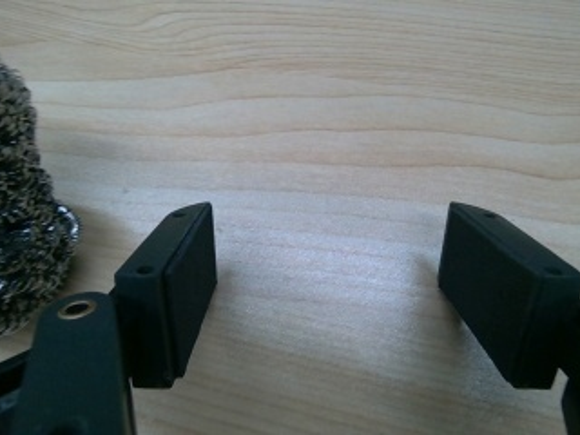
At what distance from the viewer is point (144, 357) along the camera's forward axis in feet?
0.220

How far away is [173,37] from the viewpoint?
0.514 ft

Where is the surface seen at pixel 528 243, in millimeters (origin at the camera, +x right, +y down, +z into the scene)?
(45, 5, 73)

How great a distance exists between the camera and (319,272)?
0.109 m

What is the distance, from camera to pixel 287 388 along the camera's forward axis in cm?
9.5

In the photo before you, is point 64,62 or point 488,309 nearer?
point 488,309

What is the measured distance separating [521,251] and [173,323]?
0.206ft

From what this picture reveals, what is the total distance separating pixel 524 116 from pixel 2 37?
0.659 feet

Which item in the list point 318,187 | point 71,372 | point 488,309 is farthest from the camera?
point 318,187

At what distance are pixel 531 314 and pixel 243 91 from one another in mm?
114

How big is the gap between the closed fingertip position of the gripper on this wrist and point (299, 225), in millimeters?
9

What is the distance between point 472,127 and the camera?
0.435 ft

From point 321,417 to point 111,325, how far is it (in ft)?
0.186

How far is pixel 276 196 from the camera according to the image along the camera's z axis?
0.120m

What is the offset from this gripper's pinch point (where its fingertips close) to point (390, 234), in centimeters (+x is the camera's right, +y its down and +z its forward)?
(1.8, -0.1, 0.2)

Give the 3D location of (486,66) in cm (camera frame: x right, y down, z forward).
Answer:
(7.4, -5.7, 14.7)

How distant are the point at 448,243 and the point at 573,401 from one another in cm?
3.7

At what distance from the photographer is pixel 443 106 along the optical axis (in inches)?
5.40

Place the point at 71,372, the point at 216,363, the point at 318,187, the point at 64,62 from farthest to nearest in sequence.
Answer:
the point at 64,62, the point at 318,187, the point at 216,363, the point at 71,372

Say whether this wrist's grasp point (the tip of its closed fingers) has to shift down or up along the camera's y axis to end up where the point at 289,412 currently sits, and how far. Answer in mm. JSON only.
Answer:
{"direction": "down", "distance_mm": 39}

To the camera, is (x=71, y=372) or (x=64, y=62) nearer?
(x=71, y=372)

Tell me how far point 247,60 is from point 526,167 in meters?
0.105

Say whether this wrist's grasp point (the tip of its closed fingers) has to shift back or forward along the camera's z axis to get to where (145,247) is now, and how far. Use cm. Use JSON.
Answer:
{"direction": "back", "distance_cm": 3.9}

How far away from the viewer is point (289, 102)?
5.47 inches

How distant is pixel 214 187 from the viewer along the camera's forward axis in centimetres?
12.2

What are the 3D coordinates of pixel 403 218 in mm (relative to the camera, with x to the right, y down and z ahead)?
(34, 0, 116)

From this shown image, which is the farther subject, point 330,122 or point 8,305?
point 330,122
